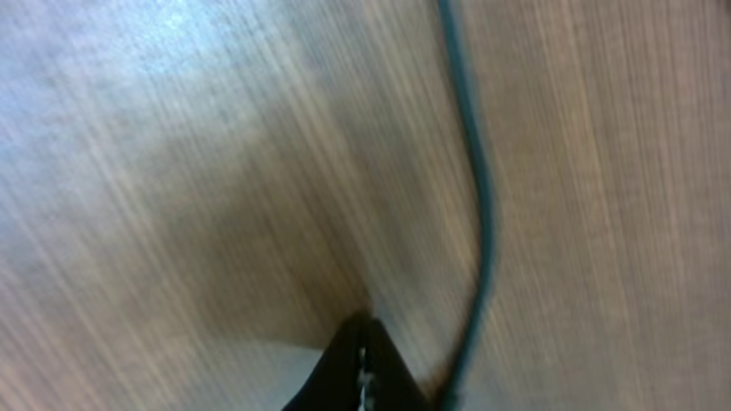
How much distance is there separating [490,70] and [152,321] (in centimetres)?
10.4

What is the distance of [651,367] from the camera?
0.466 feet

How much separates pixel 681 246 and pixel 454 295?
0.303 feet

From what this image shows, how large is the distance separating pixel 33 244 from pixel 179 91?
0.043 meters

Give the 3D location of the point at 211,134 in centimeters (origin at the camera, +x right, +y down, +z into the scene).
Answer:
(-3.4, -1.6, 8.1)

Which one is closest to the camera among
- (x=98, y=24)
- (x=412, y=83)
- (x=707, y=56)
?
(x=98, y=24)

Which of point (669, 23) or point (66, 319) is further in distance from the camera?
point (669, 23)

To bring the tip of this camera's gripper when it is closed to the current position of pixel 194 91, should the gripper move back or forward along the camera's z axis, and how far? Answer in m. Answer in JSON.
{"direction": "back", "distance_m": 0.017}

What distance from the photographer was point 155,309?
0.279ft

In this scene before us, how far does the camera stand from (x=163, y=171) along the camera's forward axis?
0.262 feet

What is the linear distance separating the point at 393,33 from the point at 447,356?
92 millimetres

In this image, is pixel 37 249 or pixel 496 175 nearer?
pixel 37 249

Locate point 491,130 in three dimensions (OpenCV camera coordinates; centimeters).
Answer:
(3.4, -2.1, 10.1)

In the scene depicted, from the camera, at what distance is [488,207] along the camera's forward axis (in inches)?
4.10

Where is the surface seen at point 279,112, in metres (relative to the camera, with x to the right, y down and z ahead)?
(-0.020, -0.021, 0.084)

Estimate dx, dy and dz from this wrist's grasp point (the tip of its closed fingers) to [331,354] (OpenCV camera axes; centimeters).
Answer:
(-0.6, -0.5, -2.3)

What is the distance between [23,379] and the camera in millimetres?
80

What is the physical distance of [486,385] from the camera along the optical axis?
11.9cm

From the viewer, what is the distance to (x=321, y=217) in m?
0.092

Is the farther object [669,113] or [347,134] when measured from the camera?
[669,113]

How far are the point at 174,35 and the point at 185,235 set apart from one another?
42 millimetres

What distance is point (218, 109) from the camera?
0.080 metres

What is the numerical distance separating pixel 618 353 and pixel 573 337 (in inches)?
0.97

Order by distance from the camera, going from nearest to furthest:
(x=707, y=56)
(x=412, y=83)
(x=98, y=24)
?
(x=98, y=24), (x=412, y=83), (x=707, y=56)

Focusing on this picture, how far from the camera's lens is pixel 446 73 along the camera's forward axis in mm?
94

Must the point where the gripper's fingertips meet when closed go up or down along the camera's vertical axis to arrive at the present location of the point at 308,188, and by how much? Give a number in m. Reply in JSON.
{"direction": "up", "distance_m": 0.038}

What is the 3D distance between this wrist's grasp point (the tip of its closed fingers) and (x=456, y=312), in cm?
3.1
